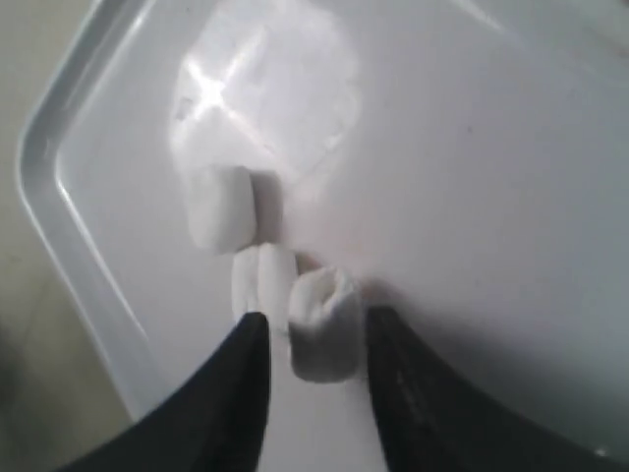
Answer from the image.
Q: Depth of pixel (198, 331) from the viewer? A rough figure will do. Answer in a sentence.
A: Measured from the camera, pixel (198, 331) is 7 in away.
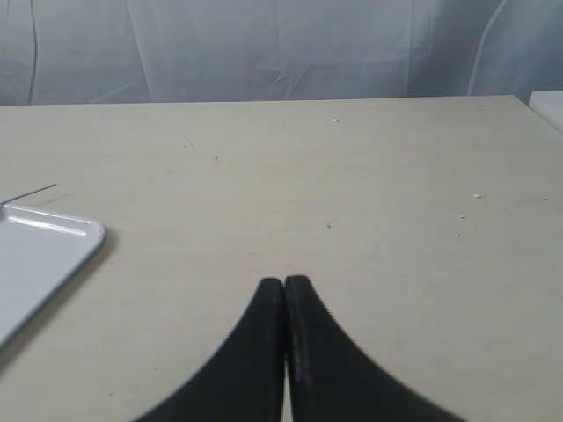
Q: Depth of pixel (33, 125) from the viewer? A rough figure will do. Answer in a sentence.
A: Measured from the camera, pixel (33, 125) is 24 in away.
